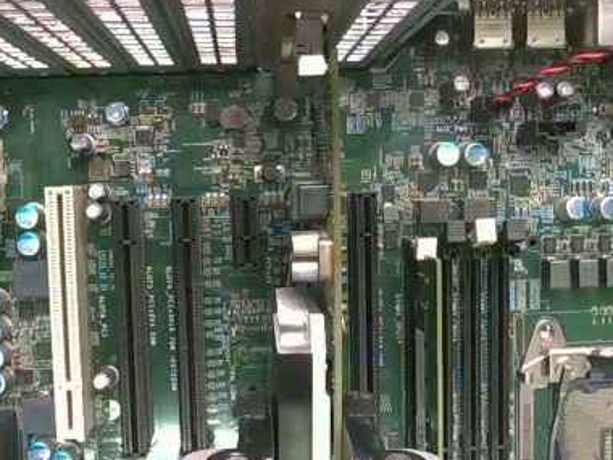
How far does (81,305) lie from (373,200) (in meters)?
0.107

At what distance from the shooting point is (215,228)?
22.2 cm

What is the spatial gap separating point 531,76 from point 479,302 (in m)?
0.080

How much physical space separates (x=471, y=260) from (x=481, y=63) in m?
0.069

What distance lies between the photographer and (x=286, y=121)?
223 mm

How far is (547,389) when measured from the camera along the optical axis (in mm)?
237

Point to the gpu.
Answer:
(299,339)

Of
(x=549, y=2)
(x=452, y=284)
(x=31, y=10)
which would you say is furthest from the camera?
(x=452, y=284)

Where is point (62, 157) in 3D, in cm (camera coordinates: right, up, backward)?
(-8.5, 2.5, -21.6)

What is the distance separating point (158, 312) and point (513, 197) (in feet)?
0.437

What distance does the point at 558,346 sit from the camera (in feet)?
0.777

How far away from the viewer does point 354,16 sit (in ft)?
0.497

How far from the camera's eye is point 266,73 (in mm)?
220

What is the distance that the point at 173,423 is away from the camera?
8.87 inches

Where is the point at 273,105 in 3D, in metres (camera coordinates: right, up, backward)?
(-0.012, 0.043, -0.221)

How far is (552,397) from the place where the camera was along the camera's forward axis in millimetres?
237

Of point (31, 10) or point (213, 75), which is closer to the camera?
point (31, 10)

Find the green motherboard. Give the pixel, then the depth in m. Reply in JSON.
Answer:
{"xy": [189, 146], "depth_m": 0.220}

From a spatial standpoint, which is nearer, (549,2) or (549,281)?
(549,2)
